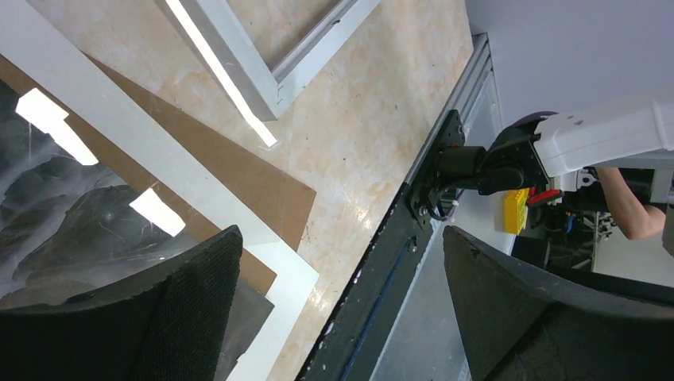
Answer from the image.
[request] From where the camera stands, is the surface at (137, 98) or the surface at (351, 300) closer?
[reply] surface at (137, 98)
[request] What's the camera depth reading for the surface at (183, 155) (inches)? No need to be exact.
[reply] 9
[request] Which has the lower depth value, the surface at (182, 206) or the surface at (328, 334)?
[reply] surface at (182, 206)
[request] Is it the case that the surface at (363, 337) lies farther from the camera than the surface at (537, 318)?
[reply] yes
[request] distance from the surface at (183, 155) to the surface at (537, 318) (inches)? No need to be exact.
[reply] 8
